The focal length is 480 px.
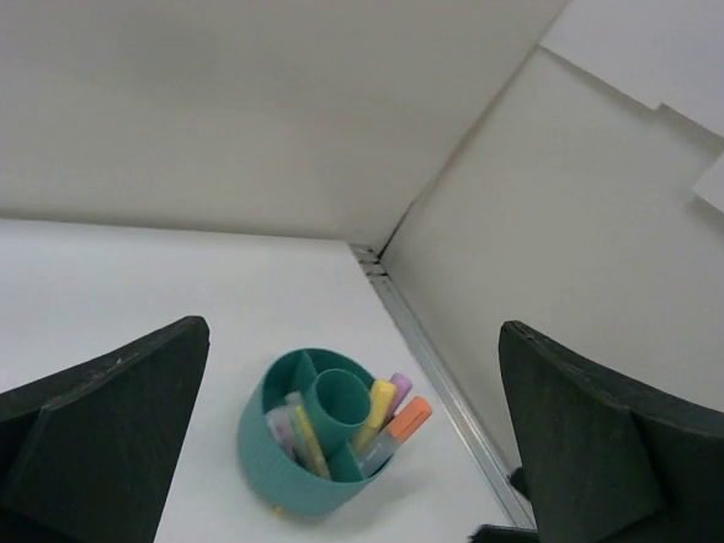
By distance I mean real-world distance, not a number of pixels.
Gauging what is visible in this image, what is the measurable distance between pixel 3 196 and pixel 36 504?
58.5cm

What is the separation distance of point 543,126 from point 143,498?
0.703 meters

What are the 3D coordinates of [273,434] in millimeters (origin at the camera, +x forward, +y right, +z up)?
(415, -76, -140)

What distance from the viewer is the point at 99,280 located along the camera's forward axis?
55.3 cm

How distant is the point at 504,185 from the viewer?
0.735 meters

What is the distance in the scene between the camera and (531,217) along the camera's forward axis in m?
0.701

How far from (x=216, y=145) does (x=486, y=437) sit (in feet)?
1.782

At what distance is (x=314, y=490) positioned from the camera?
0.415 metres

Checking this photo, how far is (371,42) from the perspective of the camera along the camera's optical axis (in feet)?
1.914

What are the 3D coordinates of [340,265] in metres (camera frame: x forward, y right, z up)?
(0.795, -0.035, 0.010)

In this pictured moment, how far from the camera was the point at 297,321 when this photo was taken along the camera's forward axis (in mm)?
656

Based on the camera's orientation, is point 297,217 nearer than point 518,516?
No

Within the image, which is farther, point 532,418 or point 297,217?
point 297,217

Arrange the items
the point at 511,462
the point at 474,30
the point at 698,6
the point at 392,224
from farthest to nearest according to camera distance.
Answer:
the point at 392,224
the point at 511,462
the point at 474,30
the point at 698,6

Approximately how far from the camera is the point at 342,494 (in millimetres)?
426

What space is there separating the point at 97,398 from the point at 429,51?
25.10 inches

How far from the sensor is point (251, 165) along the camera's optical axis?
25.59 inches

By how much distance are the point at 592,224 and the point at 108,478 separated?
2.152 ft

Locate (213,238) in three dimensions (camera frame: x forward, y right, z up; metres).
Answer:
(0.695, -0.214, 0.048)

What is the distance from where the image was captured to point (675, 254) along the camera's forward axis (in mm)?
562

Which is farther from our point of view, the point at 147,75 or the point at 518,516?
the point at 518,516

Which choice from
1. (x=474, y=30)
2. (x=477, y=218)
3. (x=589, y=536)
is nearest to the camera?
(x=589, y=536)

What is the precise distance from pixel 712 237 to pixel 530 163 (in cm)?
25.5
